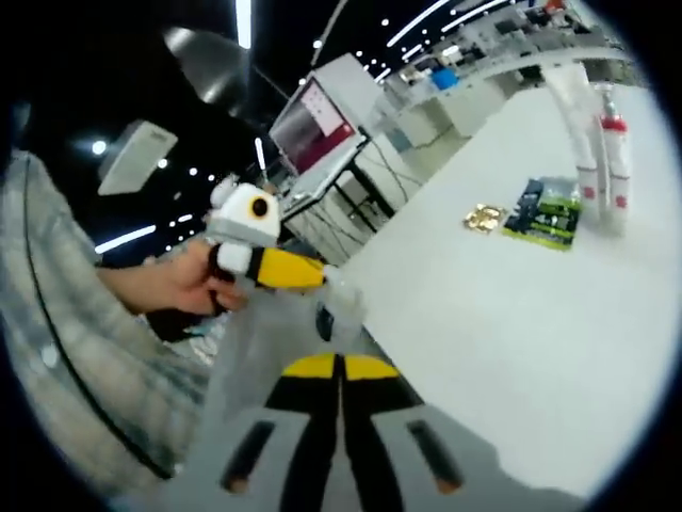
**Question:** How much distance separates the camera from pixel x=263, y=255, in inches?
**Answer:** 6.3 in.

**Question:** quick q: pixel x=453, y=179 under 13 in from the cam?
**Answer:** Nope.

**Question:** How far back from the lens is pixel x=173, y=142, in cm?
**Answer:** 199.6 cm.

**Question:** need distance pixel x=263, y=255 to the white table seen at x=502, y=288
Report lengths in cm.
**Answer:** 25.5 cm.

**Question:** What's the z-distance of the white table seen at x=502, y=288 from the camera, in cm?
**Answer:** 21.0 cm.

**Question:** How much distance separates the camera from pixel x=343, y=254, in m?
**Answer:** 2.030 m.

